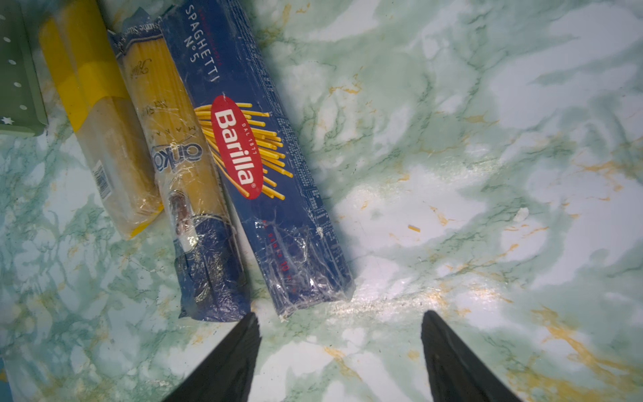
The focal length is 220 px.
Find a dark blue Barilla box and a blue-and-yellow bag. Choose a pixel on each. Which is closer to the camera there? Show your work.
Dark blue Barilla box: pixel (257, 174), depth ≈ 17.3 cm
Blue-and-yellow bag: pixel (184, 174), depth ≈ 21.1 cm
Comparison: 17.3 < 21.1
Closer: dark blue Barilla box
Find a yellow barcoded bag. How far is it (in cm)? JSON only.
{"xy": [100, 139], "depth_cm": 23.5}
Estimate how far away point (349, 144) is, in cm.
18.9
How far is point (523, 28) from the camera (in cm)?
14.9
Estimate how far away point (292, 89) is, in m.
0.201
